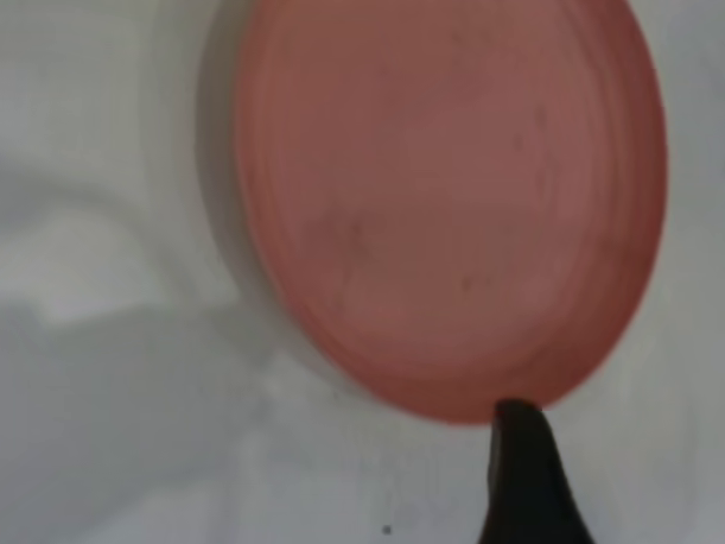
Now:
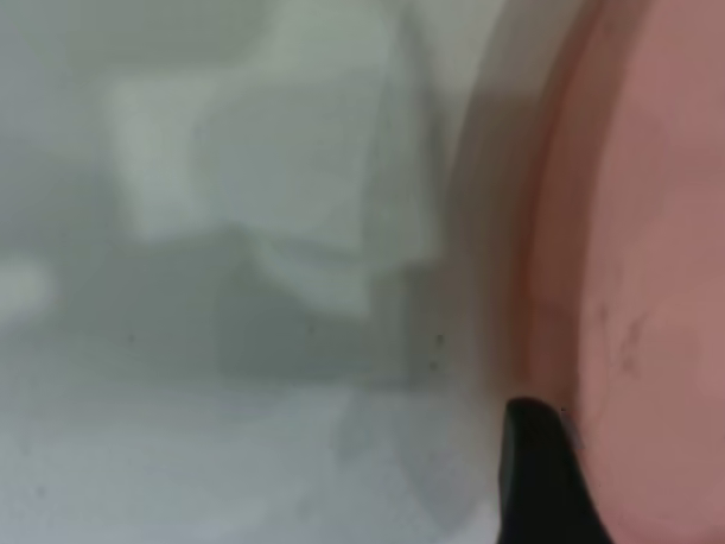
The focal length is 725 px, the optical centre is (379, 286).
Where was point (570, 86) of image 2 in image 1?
[258, 107]
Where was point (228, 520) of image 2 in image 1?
[114, 370]
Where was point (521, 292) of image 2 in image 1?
[268, 226]
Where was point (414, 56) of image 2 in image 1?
[156, 113]
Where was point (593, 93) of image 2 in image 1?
[272, 108]
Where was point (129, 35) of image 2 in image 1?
out of view
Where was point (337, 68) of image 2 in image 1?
[112, 129]
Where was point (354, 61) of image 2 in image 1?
[120, 124]
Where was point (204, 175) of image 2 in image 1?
[52, 195]
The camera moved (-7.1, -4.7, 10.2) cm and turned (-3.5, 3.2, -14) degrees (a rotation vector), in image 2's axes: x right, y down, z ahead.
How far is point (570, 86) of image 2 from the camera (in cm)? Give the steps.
Same point in image 1: (258, 107)
Lens distortion: small
With the camera's turn undone = (258, 107) rotated by (3.5, -3.2, 14) degrees = (268, 28)
Shift in x = 268 - 570 = -302 px
Pixels from centre = 268 - 379 = -111 px
Depth = (focal length * move right - pixels from centre * move ahead) / shift = (725 * (-7.1) - (-111) * 10.2) / (-302) = (-5147.5 - (-1132.2)) / (-302) = -4015.3 / (-302) = 13.3 cm
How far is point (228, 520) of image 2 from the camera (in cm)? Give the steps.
Same point in image 1: (114, 370)
Lens distortion: small
With the camera's turn undone = (114, 370) rotated by (3.5, -3.2, 14) degrees = (61, 254)
Shift in y = 254 - 520 = -266 px
Pixels from centre = 254 - 286 = -32 px
Depth = (focal length * move down - pixels from centre * move ahead) / shift = (725 * (-4.7) - (-32) * 10.2) / (-266) = (-3407.5 - (-326.4)) / (-266) = -3081.1 / (-266) = 11.6 cm
